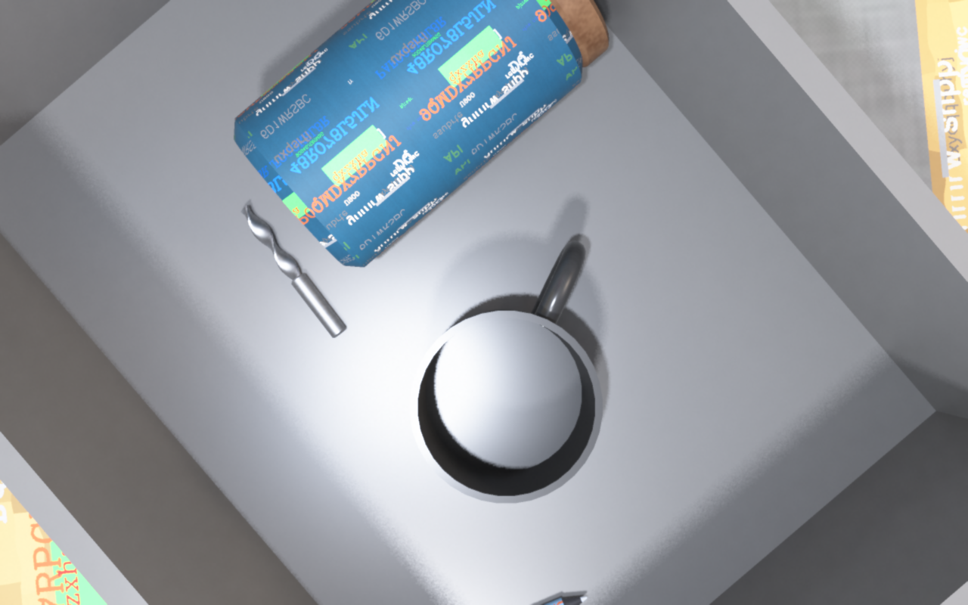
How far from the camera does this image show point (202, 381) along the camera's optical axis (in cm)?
58.7

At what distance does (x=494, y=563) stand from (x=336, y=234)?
0.599 feet

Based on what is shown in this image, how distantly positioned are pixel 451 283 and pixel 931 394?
225 millimetres

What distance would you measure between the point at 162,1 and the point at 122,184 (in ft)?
0.28

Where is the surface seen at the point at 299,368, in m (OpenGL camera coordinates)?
(-0.086, -0.031, -0.587)

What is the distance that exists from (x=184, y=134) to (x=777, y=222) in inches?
11.03

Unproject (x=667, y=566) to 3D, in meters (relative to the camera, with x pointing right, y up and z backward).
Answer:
(0.086, -0.123, -0.587)

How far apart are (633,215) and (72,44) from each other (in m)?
0.26

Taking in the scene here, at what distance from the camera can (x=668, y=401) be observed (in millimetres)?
587

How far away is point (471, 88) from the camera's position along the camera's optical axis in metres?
0.50

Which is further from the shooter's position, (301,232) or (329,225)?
(301,232)

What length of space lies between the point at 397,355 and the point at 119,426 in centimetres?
13.0

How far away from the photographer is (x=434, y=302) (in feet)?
1.93

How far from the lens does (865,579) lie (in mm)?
482

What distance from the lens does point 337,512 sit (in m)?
0.59

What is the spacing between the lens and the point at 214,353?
587 millimetres

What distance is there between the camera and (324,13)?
587 millimetres

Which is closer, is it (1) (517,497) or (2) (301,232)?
(1) (517,497)

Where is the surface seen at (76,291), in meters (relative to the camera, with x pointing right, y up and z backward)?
(-0.191, 0.005, -0.587)

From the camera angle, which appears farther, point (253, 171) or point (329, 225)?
point (253, 171)

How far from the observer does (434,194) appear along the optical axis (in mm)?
521
